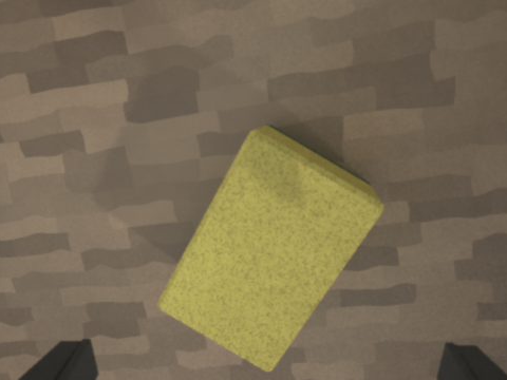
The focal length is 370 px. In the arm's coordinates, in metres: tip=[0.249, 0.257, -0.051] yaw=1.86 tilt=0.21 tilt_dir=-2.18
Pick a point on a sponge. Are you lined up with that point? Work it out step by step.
Sponge: at (269, 246)
Going straight down, the gripper lands at: (283, 280)
Offset right in the image: about -0.005 m
Offset up in the image: about 0.014 m
Image right, in the arm's axes = (cos(yaw), sin(yaw)) = (cos(1.86), sin(1.86)) = (-0.285, 0.958)
Image up, in the arm's axes = (-sin(yaw), cos(yaw)) = (-0.958, -0.285)
Move = offset right * image right + offset up * image up = -0.005 * (-0.285, 0.958) + 0.014 * (-0.958, -0.285) = (-0.012, -0.009) m
Goal = tip + move = (0.249, 0.257) + (-0.012, -0.009) = (0.237, 0.248) m
Distance to move = sqrt((-0.012)^2 + (-0.009)^2) = 0.015 m
Lined up (within 0.02 m)? 0.015 < 0.02, so yes
